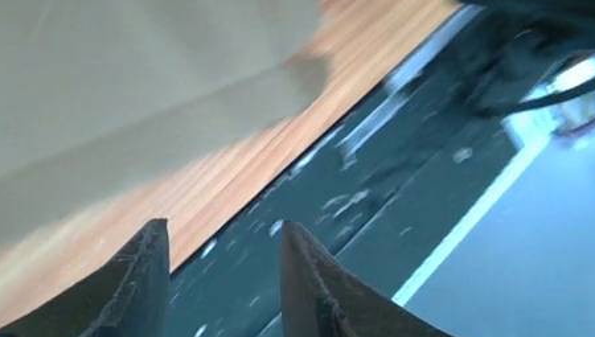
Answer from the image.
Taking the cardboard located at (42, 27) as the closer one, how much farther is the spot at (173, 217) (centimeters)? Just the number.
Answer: 5
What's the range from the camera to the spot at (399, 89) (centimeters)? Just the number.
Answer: 38
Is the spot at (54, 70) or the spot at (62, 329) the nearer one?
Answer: spot at (62, 329)
